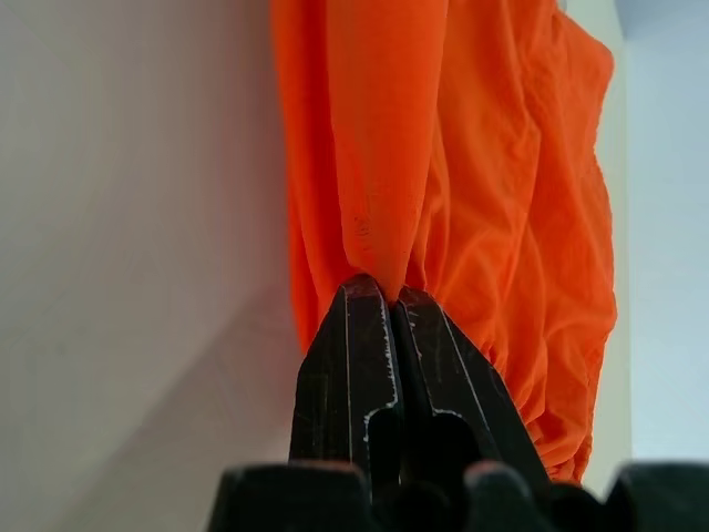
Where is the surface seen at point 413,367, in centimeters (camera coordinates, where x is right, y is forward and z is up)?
(1.0, 6.5, -1.5)

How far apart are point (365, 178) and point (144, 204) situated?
50 mm

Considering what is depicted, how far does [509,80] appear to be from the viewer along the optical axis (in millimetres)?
187

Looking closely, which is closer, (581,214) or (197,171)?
(197,171)

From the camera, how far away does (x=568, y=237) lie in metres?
0.223

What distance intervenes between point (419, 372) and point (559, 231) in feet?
0.615

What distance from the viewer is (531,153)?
0.198 meters

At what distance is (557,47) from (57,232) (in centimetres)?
23.8

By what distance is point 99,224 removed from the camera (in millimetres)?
89

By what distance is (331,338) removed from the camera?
0.069 meters

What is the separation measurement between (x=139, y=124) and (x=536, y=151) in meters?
0.171

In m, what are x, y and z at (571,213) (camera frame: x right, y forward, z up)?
(0.113, 0.222, 0.026)

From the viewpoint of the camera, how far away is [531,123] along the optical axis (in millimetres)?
200

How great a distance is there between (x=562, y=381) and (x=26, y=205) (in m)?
0.223

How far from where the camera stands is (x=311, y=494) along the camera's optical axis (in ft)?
0.152

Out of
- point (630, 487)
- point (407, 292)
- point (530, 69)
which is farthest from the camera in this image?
point (530, 69)

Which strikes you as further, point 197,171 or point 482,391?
point 197,171

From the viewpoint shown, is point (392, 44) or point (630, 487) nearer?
point (630, 487)

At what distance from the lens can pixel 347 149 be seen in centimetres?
8.7

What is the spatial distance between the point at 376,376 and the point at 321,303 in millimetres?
43

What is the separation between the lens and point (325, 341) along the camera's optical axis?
0.228 feet

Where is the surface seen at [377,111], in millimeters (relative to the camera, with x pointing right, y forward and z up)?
(5, 84, 29)

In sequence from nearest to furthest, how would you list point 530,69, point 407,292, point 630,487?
point 630,487 → point 407,292 → point 530,69
